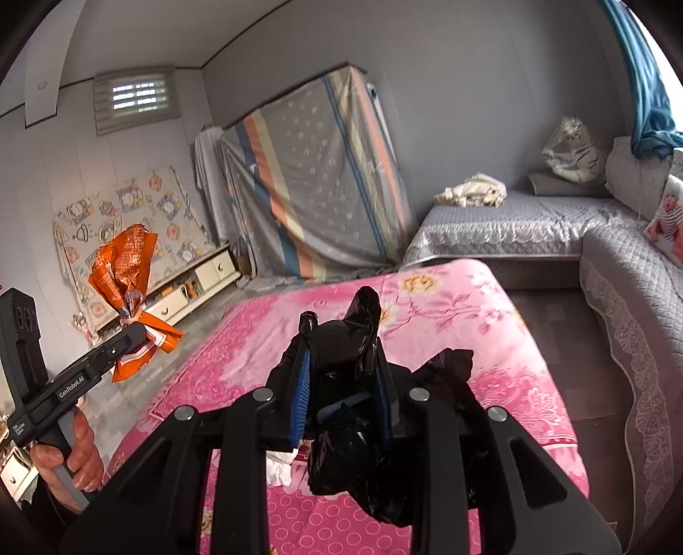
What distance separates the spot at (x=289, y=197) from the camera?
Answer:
The depth is 216.4 cm.
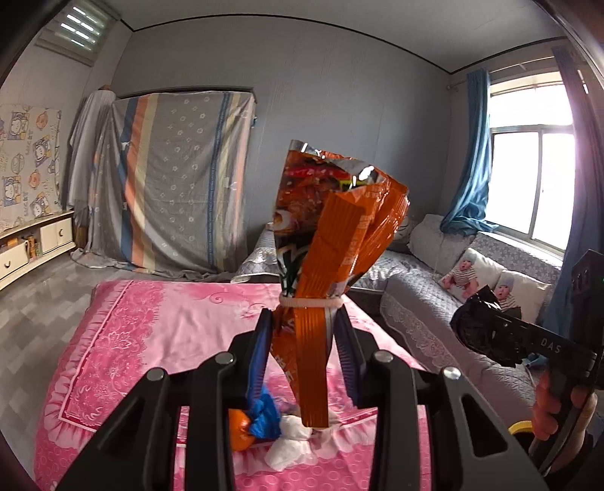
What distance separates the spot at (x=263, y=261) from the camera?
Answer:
The depth is 146.7 cm.
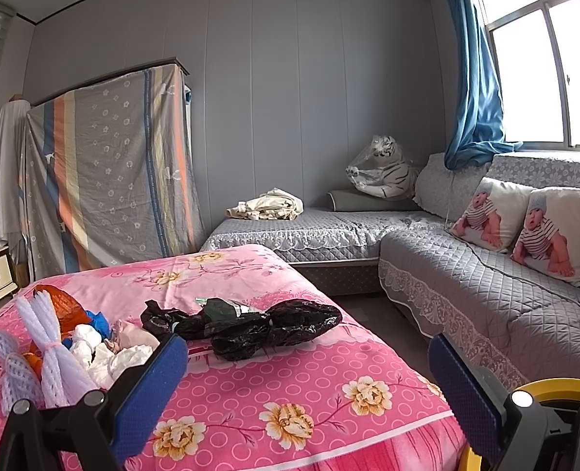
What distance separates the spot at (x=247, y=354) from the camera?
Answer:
The depth is 30.2 cm.
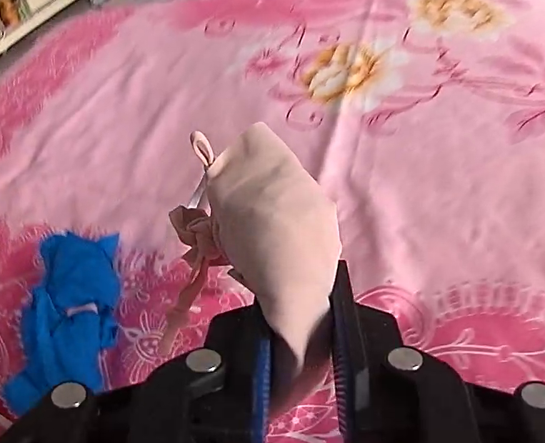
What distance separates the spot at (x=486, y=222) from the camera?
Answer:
The depth is 21.2 cm.
